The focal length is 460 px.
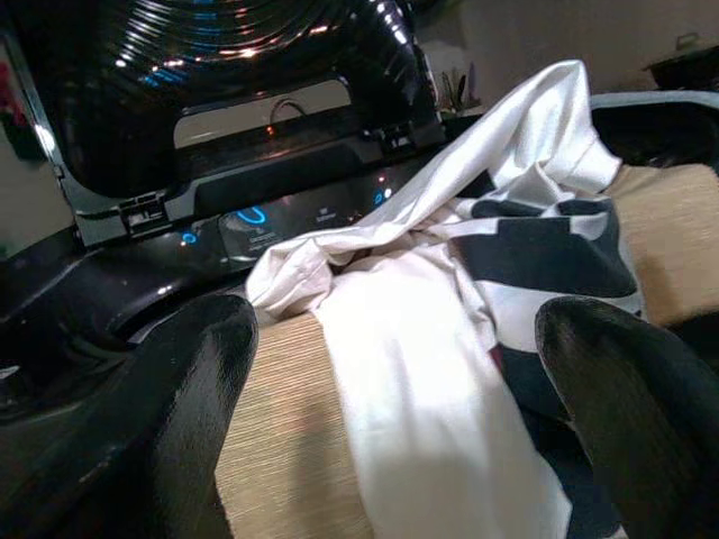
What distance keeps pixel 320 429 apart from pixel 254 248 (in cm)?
42.4

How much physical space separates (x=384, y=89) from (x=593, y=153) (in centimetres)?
42.3

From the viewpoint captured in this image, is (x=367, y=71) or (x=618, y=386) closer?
(x=618, y=386)

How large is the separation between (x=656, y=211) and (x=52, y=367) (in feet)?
1.184

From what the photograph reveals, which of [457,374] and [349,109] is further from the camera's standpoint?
[349,109]

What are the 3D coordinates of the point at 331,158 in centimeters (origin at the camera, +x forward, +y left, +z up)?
(59.9, 4.1, 14.8)

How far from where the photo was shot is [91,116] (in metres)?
0.500

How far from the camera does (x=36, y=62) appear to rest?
1.613ft

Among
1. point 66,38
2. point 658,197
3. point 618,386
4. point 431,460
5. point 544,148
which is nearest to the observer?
point 618,386

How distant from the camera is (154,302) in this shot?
0.545 m

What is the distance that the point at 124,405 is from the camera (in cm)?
6.1

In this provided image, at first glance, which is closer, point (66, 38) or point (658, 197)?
point (658, 197)

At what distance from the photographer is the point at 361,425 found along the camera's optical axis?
20.2cm

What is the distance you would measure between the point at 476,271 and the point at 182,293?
0.470 meters

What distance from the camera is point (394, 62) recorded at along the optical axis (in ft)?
1.922

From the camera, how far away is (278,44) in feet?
1.761

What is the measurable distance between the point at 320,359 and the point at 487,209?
4.26 inches

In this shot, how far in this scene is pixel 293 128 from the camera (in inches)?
23.22

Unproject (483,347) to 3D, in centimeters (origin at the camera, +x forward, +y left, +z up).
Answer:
(19.8, -5.2, -3.3)

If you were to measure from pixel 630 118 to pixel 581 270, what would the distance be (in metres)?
0.232

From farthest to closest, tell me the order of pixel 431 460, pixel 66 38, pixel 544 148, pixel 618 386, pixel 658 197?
pixel 66 38 → pixel 658 197 → pixel 544 148 → pixel 431 460 → pixel 618 386

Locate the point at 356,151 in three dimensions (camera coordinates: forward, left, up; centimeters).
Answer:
(60.2, 0.9, 15.9)

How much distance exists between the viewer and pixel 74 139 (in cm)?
50.3
